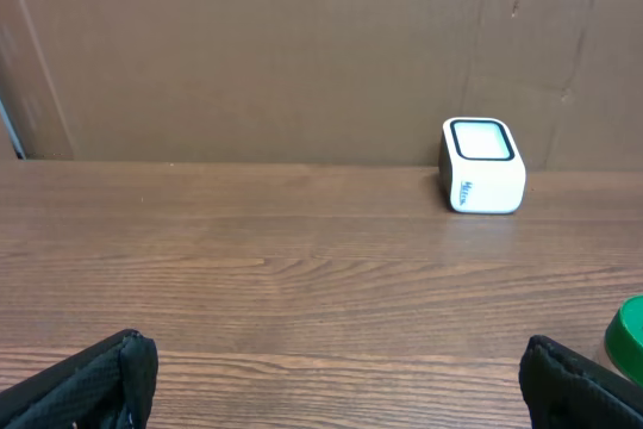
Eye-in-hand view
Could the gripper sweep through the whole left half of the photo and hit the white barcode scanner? no
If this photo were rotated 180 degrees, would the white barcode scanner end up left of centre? yes
